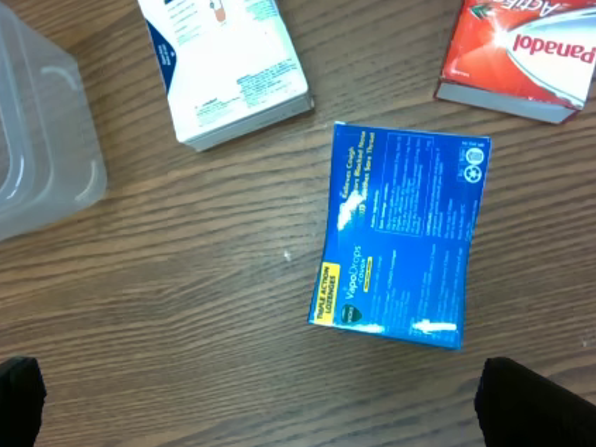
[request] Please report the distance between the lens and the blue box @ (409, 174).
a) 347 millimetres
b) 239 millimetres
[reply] b)
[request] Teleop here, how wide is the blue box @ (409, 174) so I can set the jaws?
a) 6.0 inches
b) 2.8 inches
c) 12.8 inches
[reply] b)
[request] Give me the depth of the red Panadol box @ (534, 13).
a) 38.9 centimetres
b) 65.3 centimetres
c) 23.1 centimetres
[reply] c)
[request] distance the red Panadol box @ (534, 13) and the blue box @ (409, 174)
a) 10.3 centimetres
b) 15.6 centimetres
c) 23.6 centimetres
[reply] a)
